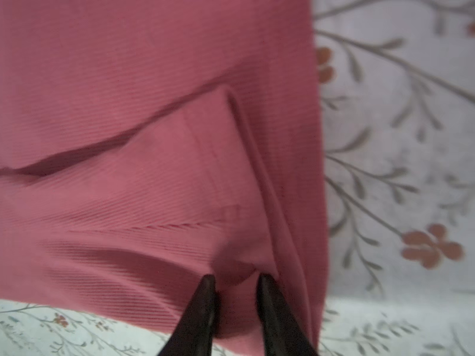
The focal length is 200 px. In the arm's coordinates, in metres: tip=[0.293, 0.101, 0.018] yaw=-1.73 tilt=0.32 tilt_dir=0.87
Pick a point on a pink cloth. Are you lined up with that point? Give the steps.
Pink cloth: at (140, 169)
Where the gripper would land: (241, 272)
Error right in the picture: about -0.040 m
Error up in the picture: about 0.053 m
Picture right, in the arm's axes = (cos(yaw), sin(yaw)) = (cos(-1.73), sin(-1.73)) = (-0.159, -0.987)
Picture up, in the arm's axes = (-sin(yaw), cos(yaw)) = (0.987, -0.159)
Move = error right * picture right + error up * picture up = -0.040 * (-0.159, -0.987) + 0.053 * (0.987, -0.159) = (0.059, 0.031) m
New position = tip + move = (0.293, 0.101) + (0.059, 0.031) = (0.352, 0.132) m
Distance to move = sqrt(0.059^2 + 0.031^2) = 0.067 m
Lined up (within 0.02 m)? 0.067 >= 0.02, so no
